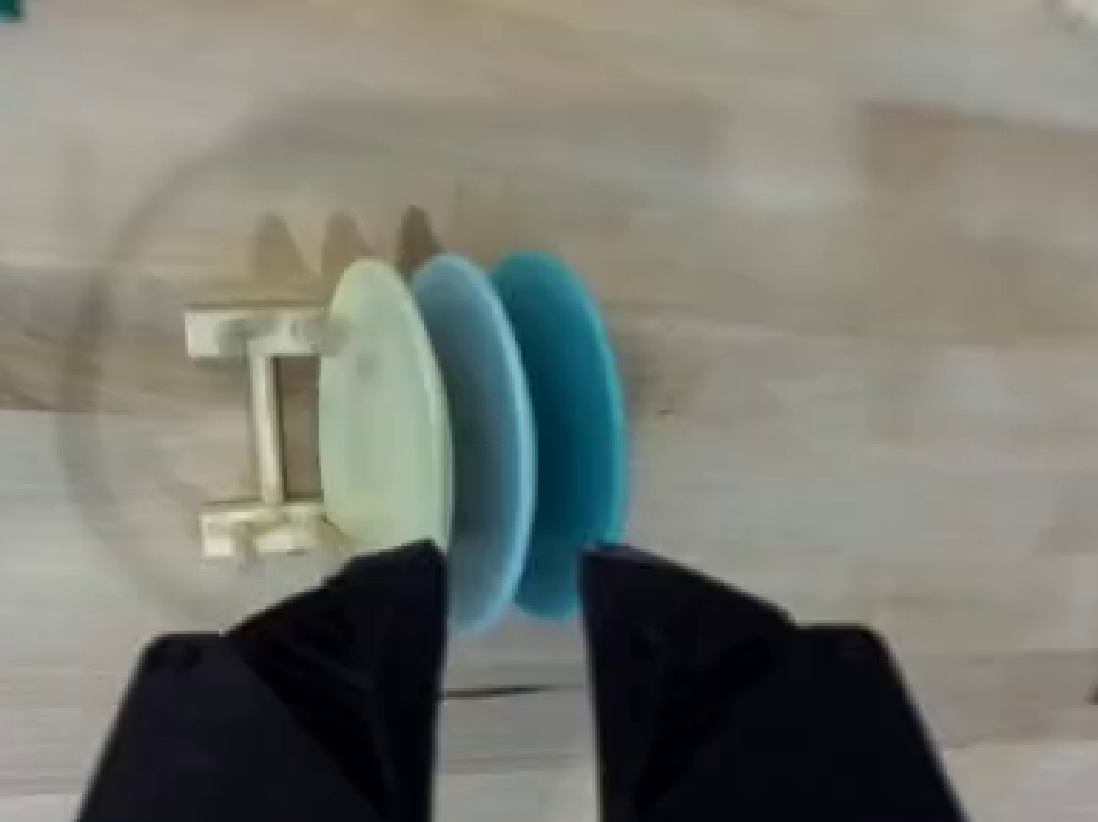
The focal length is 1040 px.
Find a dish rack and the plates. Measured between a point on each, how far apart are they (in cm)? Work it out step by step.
Dish rack: pixel (265, 428), depth ≈ 35.6 cm
Plates: pixel (467, 428), depth ≈ 28.9 cm
Difference in the image plane ≈ 7.2 cm
Depth difference = 35.6 − 28.9 = 6.7 cm
Distance = √(difference in the image plane² + depth difference²) = √(7.2² + 6.7²) = 9.8 cm
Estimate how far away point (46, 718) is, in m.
0.364
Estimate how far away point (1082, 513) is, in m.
0.474
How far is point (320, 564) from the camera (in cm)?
38.0
